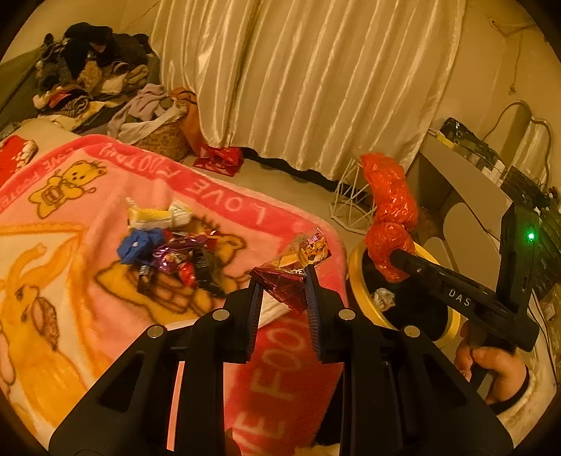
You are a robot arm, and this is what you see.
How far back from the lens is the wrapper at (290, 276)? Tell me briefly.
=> It's about 11.1 centimeters away.
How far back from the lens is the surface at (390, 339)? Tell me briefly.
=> It's about 6.8 centimeters away.
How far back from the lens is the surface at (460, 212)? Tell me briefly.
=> It's about 64.5 centimeters away.
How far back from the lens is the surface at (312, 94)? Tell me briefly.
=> It's about 114.7 centimeters away.
